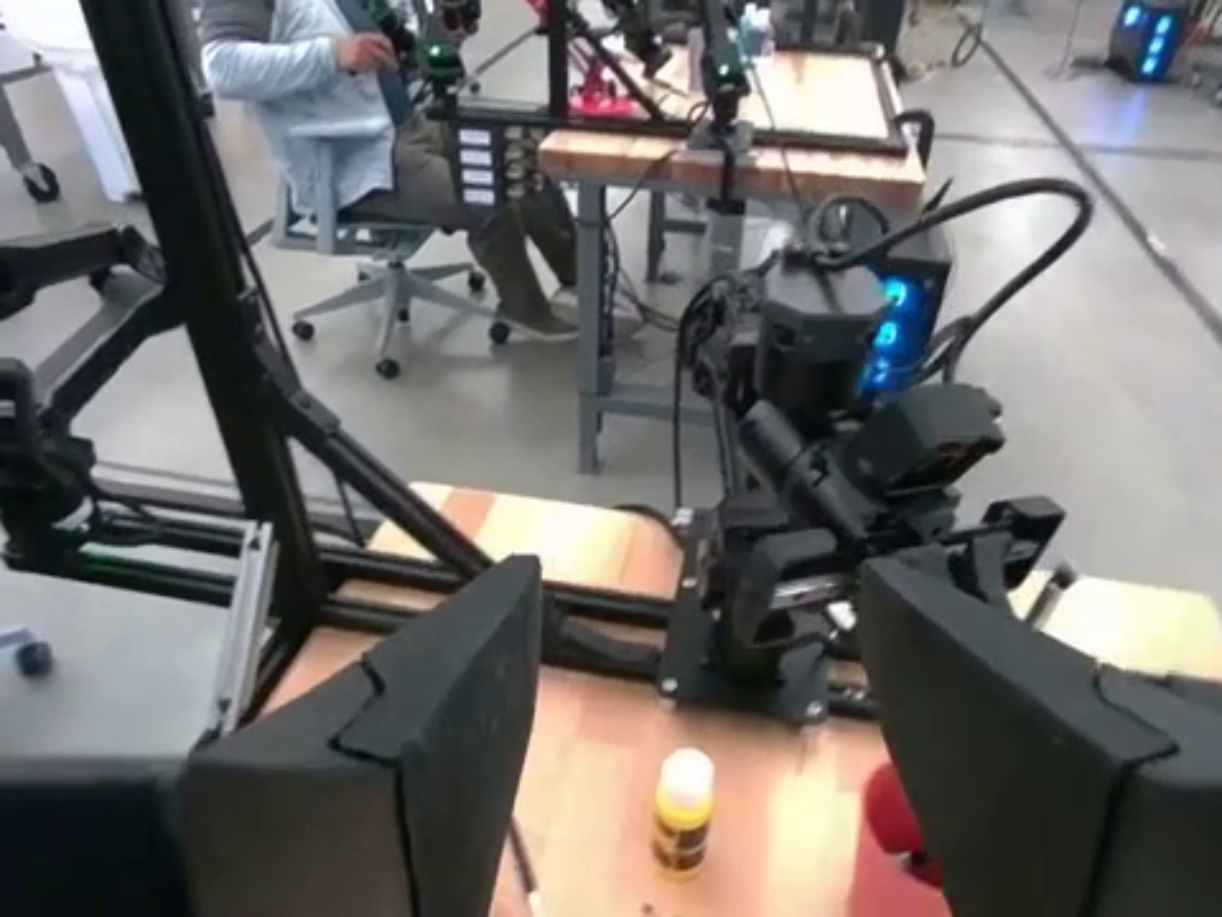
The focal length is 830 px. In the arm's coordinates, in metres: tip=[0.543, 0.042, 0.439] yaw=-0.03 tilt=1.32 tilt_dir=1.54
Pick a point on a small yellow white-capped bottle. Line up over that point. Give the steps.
Small yellow white-capped bottle: pixel (688, 813)
Going straight down, the gripper lands: below the picture
Offset right in the picture ~ 0.024 m
Offset up in the picture ~ 0.191 m
Picture right, in the arm's axes = (cos(yaw), sin(yaw)) = (cos(-0.03), sin(-0.03)) = (1.000, -0.030)
Picture up, in the arm's axes = (-sin(yaw), cos(yaw)) = (0.030, 1.000)
Move = offset right * picture right + offset up * picture up = 0.024 * (1.000, -0.030) + 0.191 * (0.030, 1.000) = (0.030, 0.190) m
Target = tip + move = (0.543, 0.042) + (0.030, 0.190) = (0.573, 0.232) m
Length of the move = sqrt(0.030**2 + 0.190**2) = 0.192 m
Already lined up (within 0.02 m)? 0.192 >= 0.02, so no
